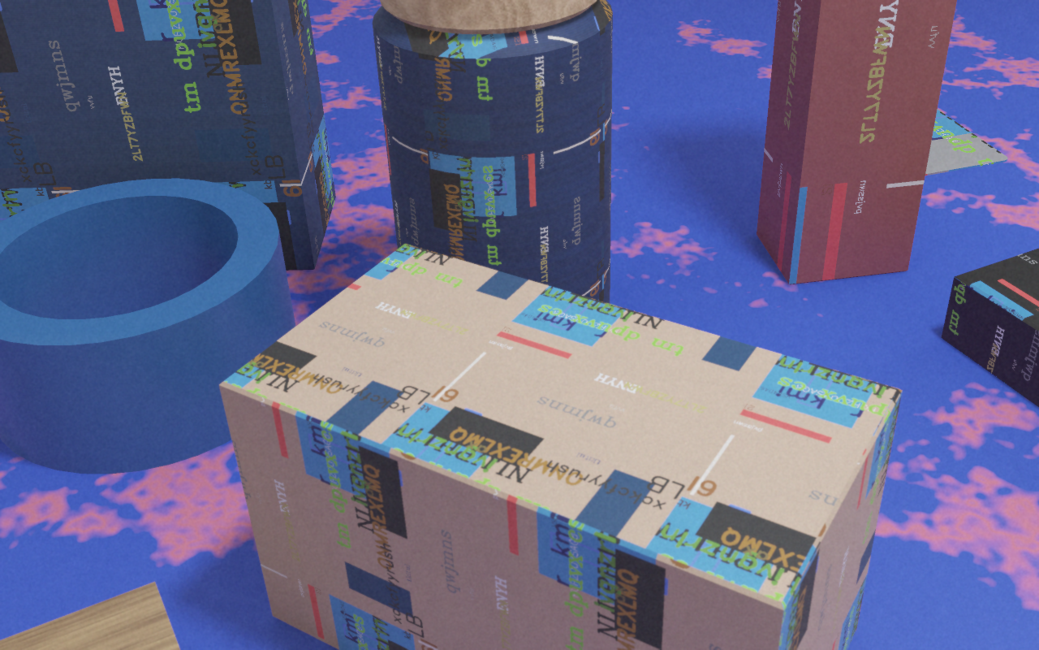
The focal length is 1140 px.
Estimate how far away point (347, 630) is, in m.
0.281
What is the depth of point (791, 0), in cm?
38.5
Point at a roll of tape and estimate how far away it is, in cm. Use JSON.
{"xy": [144, 357], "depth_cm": 32.8}
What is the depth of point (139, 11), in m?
0.384
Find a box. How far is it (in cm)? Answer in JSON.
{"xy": [551, 474], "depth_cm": 22.6}
